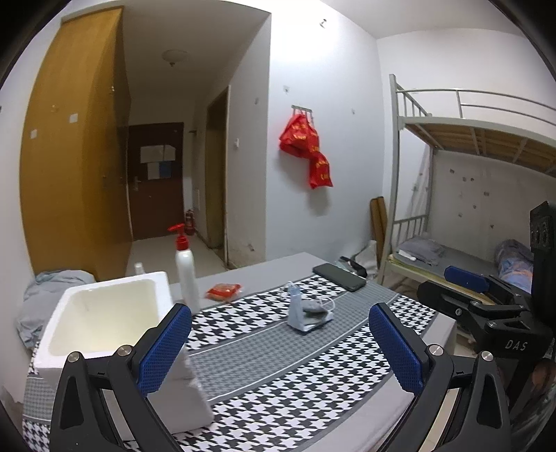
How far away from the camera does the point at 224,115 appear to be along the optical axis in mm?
2233

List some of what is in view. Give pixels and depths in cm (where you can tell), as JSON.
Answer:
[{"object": "white foam box", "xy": [104, 313], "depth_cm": 23.1}, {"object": "bunk bed", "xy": [476, 136]}, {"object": "table", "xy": [264, 267], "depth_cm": 69.2}, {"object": "grey crumpled cloth", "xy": [307, 315], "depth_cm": 42.4}, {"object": "white foam slab", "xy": [184, 396], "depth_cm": 16.4}]

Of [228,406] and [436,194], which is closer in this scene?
[228,406]

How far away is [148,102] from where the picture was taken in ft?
8.642

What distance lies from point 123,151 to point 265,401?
11.741 ft

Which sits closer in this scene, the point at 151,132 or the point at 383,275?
the point at 383,275

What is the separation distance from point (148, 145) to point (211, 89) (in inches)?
60.53

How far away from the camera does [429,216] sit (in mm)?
1909

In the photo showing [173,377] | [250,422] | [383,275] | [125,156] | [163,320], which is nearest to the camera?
[163,320]

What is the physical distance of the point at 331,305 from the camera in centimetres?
49.5

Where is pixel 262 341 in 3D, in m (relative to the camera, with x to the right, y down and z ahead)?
(-0.032, 0.188, 0.377)

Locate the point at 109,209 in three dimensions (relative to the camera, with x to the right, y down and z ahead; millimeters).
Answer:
(-1715, -327, 1643)

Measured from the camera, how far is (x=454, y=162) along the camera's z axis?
1.534 meters

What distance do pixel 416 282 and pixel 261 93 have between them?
2.221 meters

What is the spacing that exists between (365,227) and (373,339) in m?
2.126

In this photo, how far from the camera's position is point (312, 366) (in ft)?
1.039

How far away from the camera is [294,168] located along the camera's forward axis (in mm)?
1582

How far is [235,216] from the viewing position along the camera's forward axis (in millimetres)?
2048
